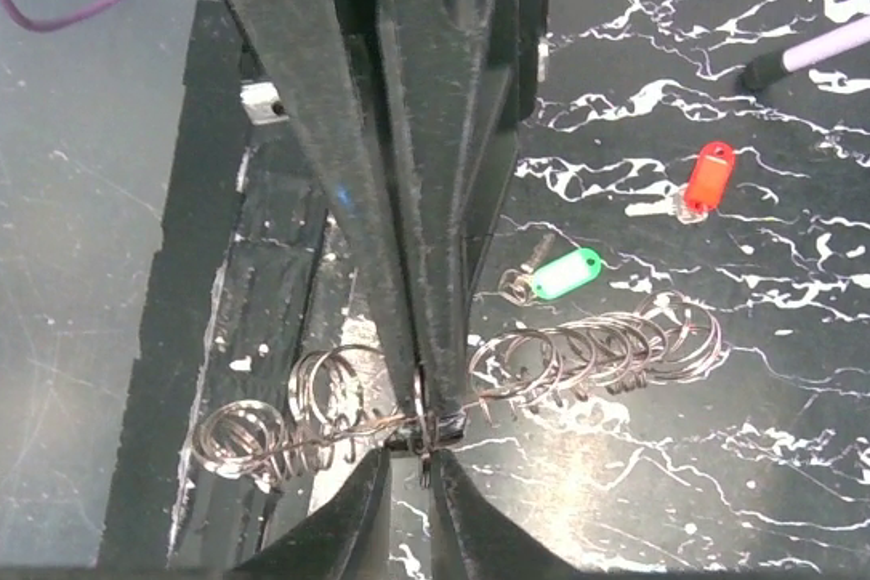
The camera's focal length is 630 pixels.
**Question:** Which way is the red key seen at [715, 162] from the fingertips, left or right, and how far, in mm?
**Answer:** right 199

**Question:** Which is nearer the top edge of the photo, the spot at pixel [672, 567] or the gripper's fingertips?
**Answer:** the gripper's fingertips

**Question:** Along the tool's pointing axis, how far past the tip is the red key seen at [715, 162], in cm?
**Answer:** 29.7

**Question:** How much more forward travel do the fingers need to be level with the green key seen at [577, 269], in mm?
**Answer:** 250

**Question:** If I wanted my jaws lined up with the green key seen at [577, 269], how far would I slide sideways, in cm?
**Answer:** right 11.0

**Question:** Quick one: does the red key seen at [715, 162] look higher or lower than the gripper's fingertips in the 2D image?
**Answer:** higher

